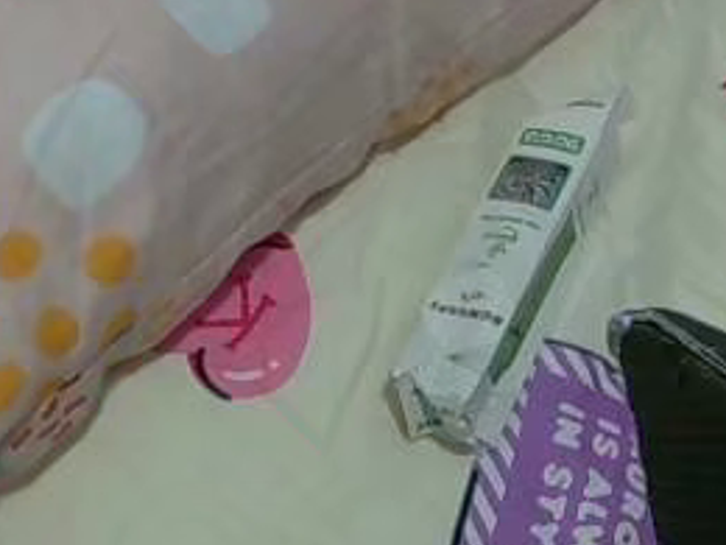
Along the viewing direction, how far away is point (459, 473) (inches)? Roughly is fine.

16 in

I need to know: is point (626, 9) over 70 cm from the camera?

no

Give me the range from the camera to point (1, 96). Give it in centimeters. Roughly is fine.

33 cm

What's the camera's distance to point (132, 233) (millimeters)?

349 mm

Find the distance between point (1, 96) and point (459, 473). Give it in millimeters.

195 mm

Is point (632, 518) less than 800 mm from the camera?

yes

